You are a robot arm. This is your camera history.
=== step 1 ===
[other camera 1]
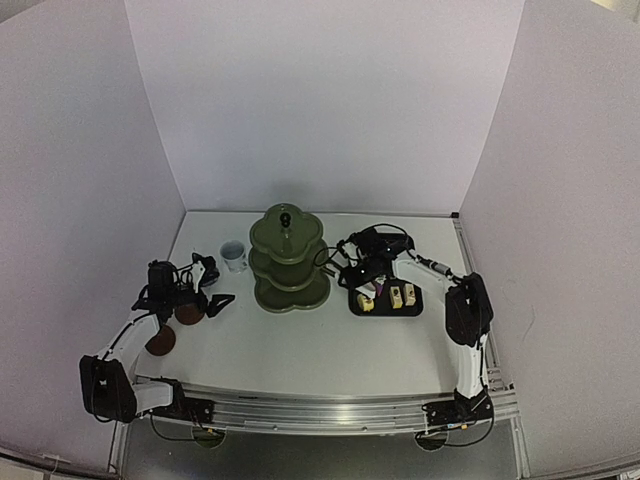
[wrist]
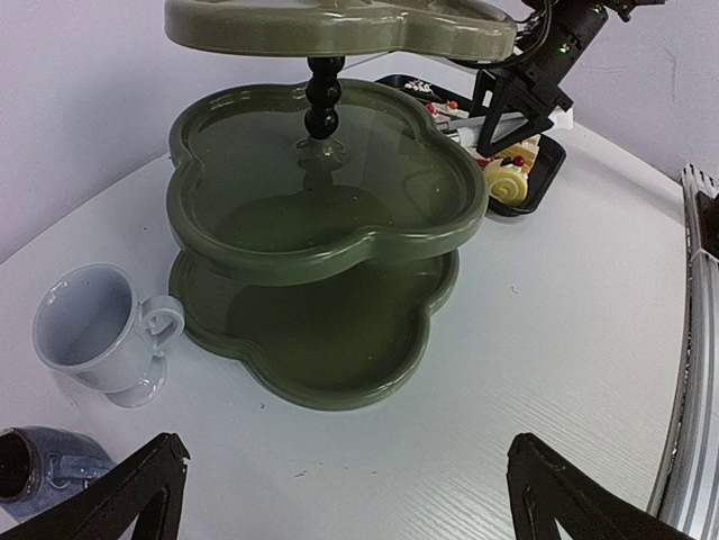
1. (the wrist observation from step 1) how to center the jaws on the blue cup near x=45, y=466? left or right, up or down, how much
18.5 cm to the left, 9.3 cm down.
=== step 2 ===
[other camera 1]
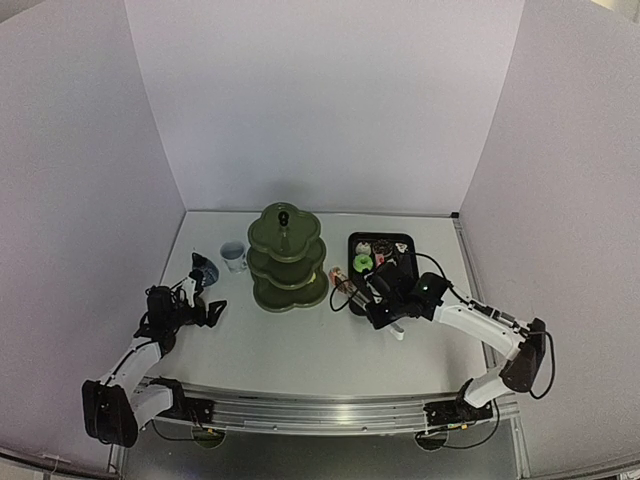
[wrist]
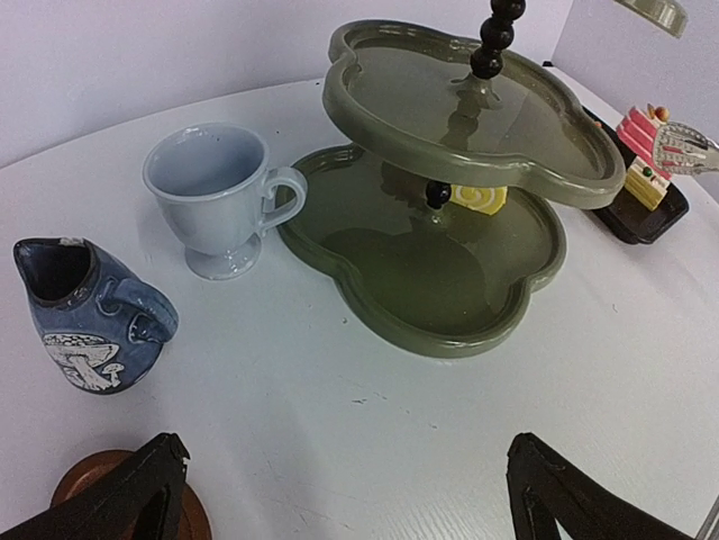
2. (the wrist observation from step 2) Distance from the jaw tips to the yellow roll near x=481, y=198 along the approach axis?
28.4 cm.
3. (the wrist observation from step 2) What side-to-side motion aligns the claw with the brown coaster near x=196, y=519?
9.0 cm to the left.
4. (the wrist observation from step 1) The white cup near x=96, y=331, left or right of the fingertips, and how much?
20.3 cm to the left.
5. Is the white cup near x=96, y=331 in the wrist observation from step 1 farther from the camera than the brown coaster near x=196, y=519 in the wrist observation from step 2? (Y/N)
Y.
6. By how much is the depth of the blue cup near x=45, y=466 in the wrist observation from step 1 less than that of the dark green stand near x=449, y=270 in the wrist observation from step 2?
15.4 cm.
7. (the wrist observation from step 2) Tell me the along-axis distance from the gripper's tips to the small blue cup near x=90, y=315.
9.1 cm.
